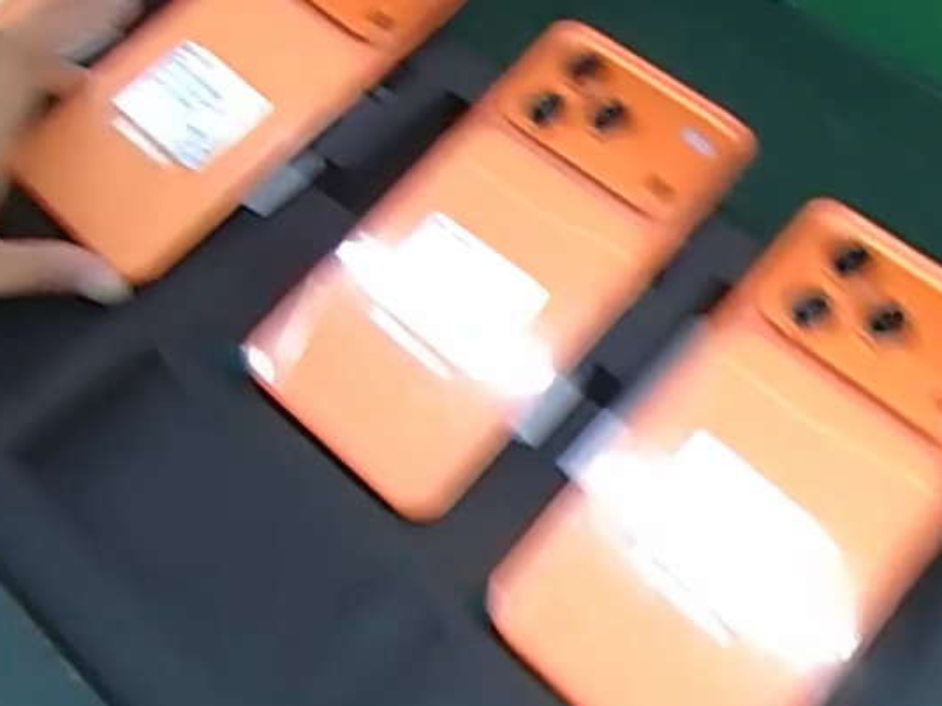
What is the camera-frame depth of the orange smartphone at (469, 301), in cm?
32.3
